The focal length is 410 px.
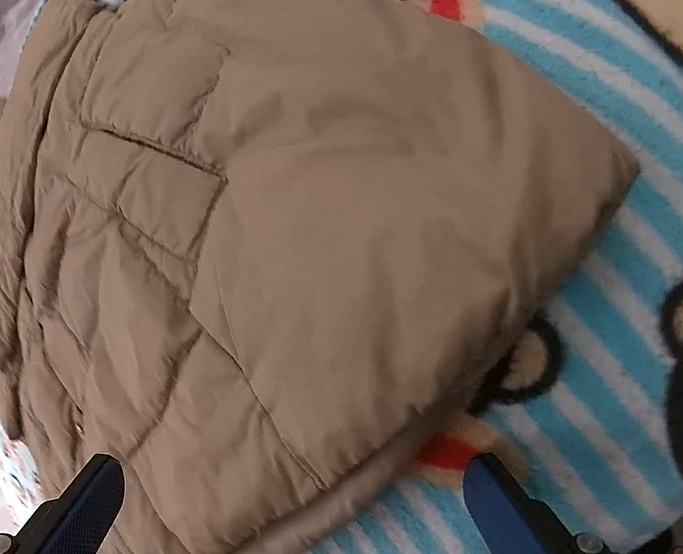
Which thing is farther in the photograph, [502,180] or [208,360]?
[208,360]

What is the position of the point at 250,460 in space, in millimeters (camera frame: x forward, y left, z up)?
(127, 31, -63)

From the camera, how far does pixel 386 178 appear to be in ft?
0.321

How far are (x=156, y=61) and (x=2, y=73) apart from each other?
68.1cm

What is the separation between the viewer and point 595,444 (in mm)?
92

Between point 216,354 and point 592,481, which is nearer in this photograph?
point 592,481

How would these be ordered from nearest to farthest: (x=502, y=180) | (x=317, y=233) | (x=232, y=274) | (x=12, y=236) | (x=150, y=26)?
1. (x=502, y=180)
2. (x=317, y=233)
3. (x=232, y=274)
4. (x=150, y=26)
5. (x=12, y=236)

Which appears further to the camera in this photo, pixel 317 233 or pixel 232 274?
pixel 232 274

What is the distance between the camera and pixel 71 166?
0.209 m

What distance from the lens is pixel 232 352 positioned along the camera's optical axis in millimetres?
135

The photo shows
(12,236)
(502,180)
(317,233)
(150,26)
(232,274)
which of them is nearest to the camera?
(502,180)

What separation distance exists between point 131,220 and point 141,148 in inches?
1.32

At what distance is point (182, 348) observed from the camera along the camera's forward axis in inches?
5.90

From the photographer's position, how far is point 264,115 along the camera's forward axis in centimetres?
12.0

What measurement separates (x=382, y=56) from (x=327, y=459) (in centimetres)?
11.4

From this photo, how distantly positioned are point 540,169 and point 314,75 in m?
0.067

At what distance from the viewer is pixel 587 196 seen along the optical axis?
0.076 meters

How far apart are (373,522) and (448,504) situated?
0.032 m

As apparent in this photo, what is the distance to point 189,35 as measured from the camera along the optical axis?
13.9 cm

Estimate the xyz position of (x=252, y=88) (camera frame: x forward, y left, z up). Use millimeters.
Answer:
(122, 28, 64)

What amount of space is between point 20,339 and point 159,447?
28.0 cm

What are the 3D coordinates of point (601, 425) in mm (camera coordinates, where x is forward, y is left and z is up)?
(92, -75, -38)

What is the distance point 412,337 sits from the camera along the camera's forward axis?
0.093 m
